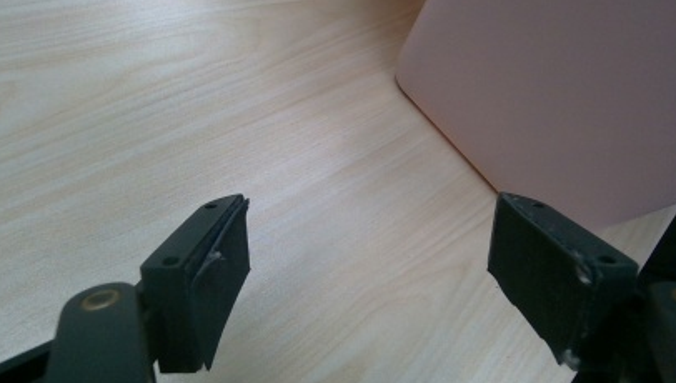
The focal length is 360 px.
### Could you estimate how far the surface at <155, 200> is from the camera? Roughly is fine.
0.15 meters

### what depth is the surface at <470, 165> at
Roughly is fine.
0.22 meters

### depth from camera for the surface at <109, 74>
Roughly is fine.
0.17 meters

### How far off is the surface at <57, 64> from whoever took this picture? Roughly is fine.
0.17 meters

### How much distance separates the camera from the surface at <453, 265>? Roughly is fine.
0.19 meters

